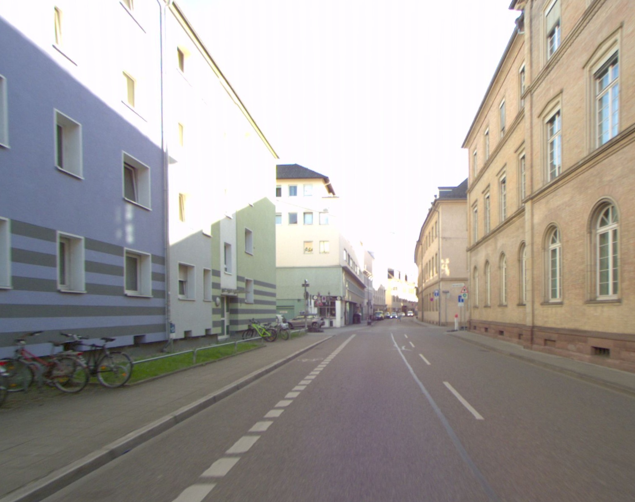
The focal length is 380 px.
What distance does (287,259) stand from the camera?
4144 centimetres

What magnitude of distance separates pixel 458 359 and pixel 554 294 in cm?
423

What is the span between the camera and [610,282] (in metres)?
9.53

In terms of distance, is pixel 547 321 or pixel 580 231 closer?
pixel 580 231

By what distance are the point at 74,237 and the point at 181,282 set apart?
5545mm

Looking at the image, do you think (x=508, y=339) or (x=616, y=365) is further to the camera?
(x=508, y=339)

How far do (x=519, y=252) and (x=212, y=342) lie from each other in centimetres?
1421

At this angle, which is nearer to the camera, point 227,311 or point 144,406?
point 144,406

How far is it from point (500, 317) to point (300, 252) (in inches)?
994

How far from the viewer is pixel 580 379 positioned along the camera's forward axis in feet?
27.1

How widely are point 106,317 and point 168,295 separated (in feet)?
9.64

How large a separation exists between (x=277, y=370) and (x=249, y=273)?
1088 centimetres

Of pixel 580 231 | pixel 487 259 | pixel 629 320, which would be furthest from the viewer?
pixel 487 259

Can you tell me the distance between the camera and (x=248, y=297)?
73.6ft

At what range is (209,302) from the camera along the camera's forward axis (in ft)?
55.0

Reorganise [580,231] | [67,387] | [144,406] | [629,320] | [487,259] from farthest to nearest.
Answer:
[487,259] > [580,231] > [629,320] > [67,387] > [144,406]

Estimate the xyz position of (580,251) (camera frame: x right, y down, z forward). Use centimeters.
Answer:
(796, -3, 1078)

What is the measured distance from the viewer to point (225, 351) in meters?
14.5

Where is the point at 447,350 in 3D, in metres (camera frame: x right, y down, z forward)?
(5.70, 4.33, 15.77)

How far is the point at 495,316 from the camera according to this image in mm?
19762

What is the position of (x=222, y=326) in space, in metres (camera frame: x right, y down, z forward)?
(-4.19, 3.48, 17.87)

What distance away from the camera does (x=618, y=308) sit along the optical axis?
8779 millimetres

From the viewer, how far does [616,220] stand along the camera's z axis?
373 inches
